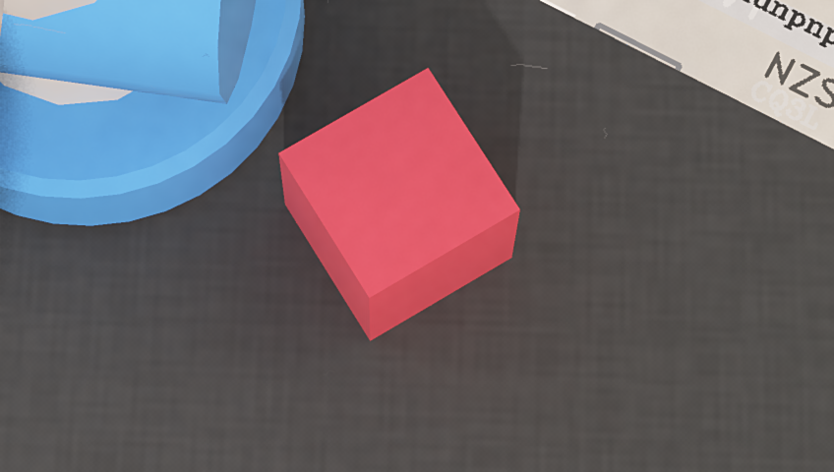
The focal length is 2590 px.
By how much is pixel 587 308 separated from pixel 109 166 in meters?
0.144

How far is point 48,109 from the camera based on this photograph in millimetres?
729

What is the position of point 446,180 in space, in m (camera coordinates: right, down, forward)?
(0.008, -0.015, 0.711)

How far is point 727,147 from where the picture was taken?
30.14 inches

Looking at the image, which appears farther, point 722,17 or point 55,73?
point 722,17

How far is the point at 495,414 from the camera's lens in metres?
0.742

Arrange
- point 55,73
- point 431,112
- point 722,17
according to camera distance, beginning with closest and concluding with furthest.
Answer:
1. point 55,73
2. point 431,112
3. point 722,17

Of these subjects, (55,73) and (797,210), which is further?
(797,210)

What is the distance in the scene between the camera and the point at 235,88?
73.2 centimetres

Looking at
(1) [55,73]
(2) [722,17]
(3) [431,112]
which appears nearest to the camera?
(1) [55,73]

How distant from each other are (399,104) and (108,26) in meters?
0.102

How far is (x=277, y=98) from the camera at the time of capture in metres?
0.749

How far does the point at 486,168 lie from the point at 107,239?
0.119 meters

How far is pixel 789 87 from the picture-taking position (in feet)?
2.529

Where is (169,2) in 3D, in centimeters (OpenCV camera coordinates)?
(-6.1, -5.8, 64.1)

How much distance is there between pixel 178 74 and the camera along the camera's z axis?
660 mm

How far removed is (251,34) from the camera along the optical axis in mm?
736

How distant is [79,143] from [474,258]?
0.116 meters

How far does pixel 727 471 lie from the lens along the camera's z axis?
73.8cm

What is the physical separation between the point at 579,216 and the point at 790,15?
0.090 meters

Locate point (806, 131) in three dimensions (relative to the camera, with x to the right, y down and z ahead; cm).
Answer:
(11.6, -3.1, 76.7)

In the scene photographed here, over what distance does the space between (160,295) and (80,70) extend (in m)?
0.105
